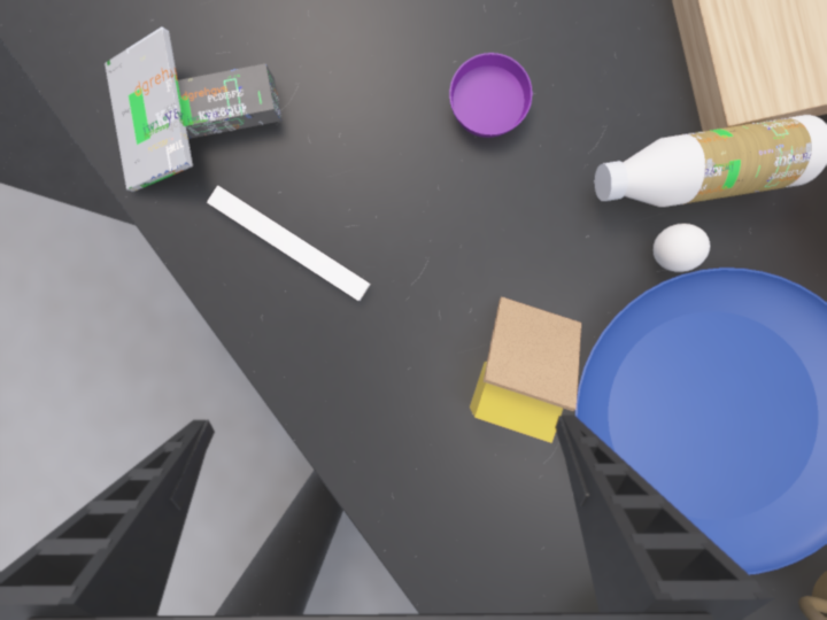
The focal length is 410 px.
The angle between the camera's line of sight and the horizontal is 89°.
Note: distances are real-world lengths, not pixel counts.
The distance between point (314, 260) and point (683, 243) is 308 mm.
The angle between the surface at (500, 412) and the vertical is 90°.
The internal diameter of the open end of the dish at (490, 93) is 69 mm.
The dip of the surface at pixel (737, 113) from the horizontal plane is 0°.
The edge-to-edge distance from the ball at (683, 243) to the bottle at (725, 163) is 16 mm.
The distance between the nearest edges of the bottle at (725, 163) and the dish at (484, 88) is 76 mm.
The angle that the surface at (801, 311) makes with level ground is 27°.
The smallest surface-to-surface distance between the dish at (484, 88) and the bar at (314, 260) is 161 mm.
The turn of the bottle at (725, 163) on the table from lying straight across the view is 9°.
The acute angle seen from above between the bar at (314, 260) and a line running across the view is 33°.
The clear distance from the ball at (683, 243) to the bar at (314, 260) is 248 mm.
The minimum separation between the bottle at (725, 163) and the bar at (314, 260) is 212 mm.
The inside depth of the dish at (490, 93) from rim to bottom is 12 mm.
